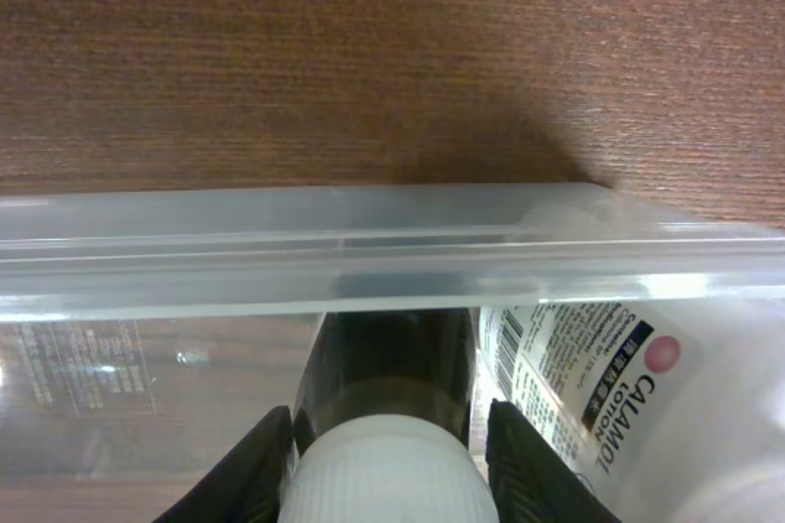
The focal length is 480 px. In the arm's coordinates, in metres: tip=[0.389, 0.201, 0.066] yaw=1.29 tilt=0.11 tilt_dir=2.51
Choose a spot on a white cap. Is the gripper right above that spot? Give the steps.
White cap: at (387, 470)
Spot straight below the gripper: (364, 289)
Offset right in the picture ≈ 0.002 m
Offset up in the picture ≈ 0.014 m, after correcting for the viewing angle (in raw pixels, the point is below the landing spot)
Picture right, in the arm's axes = (cos(yaw), sin(yaw)) = (cos(1.29), sin(1.29)) = (0.277, 0.961)
Picture up, in the arm's axes = (-sin(yaw), cos(yaw)) = (-0.961, 0.277)
Move = offset right × picture right + offset up × picture up = 0.002 × (0.277, 0.961) + 0.014 × (-0.961, 0.277) = (-0.013, 0.006) m
New position = tip + move = (0.389, 0.201) + (-0.013, 0.006) = (0.376, 0.207) m
Length of the move = √((-0.013)² + 0.006²) = 0.014 m
Lined up (within 0.02 m)? 0.014 < 0.02, so yes
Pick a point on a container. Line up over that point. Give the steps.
Container: at (160, 378)
Spot straight below the gripper: (364, 289)
Offset right in the picture ≈ -0.076 m
Offset up in the picture ≈ -0.036 m
Picture right, in the arm's axes = (cos(yaw), sin(yaw)) = (cos(1.29), sin(1.29)) = (0.277, 0.961)
Picture up, in the arm's axes = (-sin(yaw), cos(yaw)) = (-0.961, 0.277)
Move = offset right × picture right + offset up × picture up = -0.076 × (0.277, 0.961) + (-0.036) × (-0.961, 0.277) = (0.014, -0.083) m
New position = tip + move = (0.389, 0.201) + (0.014, -0.083) = (0.403, 0.118) m
Length of the move = √(0.014² + (-0.083)²) = 0.084 m
Already lined up (within 0.02 m)? 0.084 ≥ 0.02, so no
